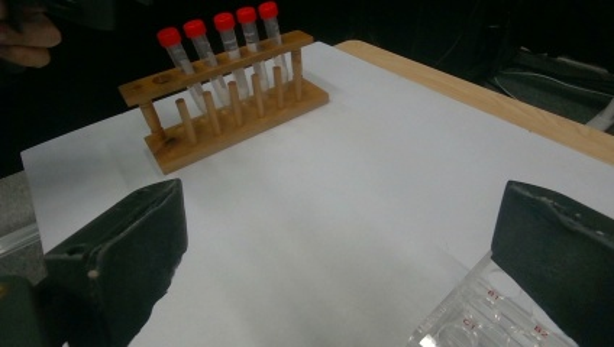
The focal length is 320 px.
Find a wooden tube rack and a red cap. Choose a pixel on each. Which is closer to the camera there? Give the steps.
Wooden tube rack: pixel (180, 143), depth ~ 37.2 cm
Red cap: pixel (170, 36), depth ~ 30.9 cm
Comparison: 30.9 < 37.2
Closer to the camera: red cap
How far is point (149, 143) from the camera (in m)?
0.37
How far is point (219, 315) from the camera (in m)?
0.24
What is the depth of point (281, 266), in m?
0.27
